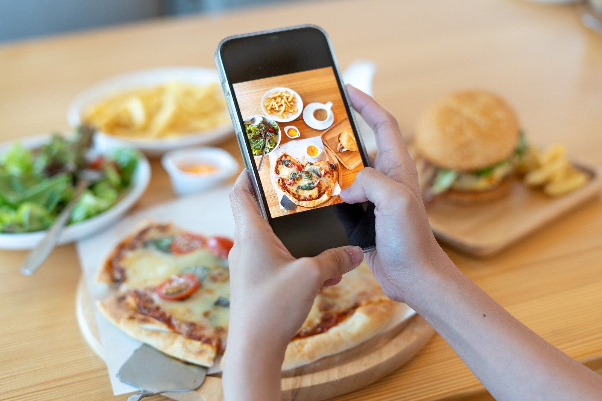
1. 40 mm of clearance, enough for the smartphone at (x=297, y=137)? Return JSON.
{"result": false}
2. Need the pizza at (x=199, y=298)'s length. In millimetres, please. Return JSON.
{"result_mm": 226}
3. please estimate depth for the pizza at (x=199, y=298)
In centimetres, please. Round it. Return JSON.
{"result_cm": 53}
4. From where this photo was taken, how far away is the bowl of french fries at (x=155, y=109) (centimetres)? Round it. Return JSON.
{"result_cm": 77}
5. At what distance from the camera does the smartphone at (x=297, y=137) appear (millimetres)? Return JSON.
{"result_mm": 469}
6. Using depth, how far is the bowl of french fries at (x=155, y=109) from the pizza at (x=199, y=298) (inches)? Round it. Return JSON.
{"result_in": 13}
